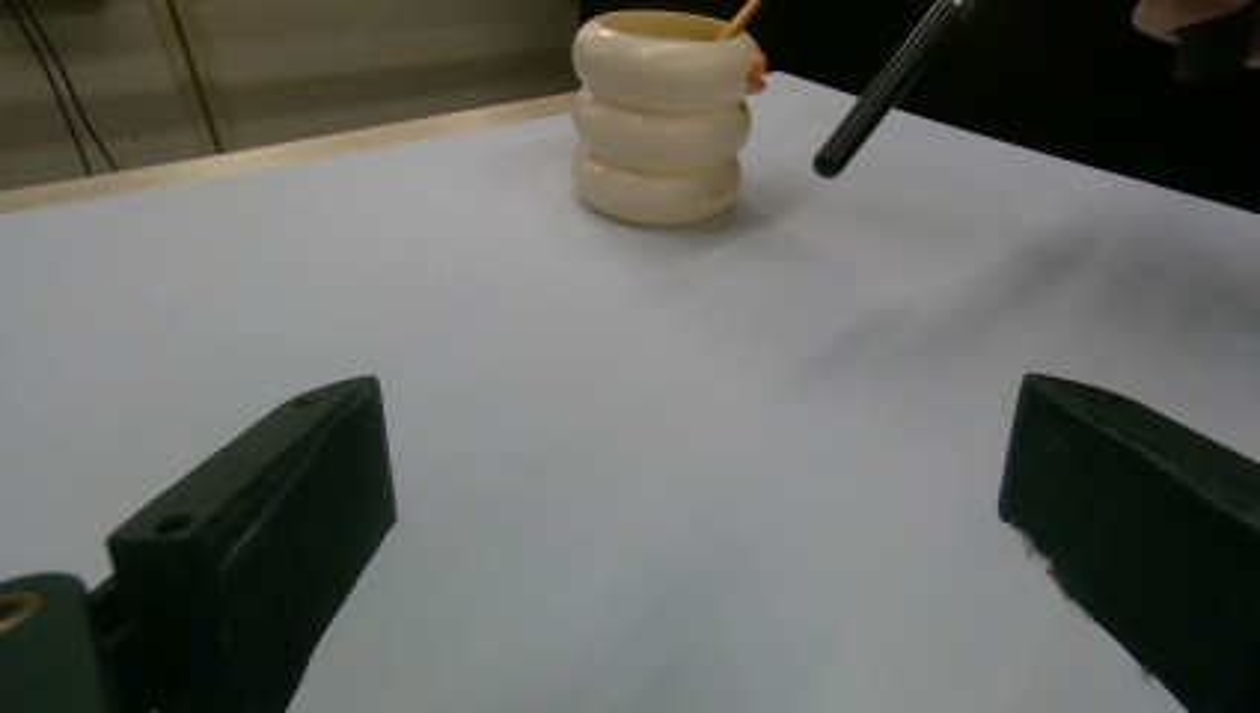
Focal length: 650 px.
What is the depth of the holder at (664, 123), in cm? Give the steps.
Physical span: about 9.6 cm
Edges: (575, 119), (750, 111)
Span in the image = sqrt((750 - 575)^2 + (119 - 111)^2) = 175 px
Depth = focal length * physical span / span in the image = 650 * 9.6 / 175 = 35.7 cm
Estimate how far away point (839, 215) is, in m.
0.402
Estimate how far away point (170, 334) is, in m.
0.266
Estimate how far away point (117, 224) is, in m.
0.331
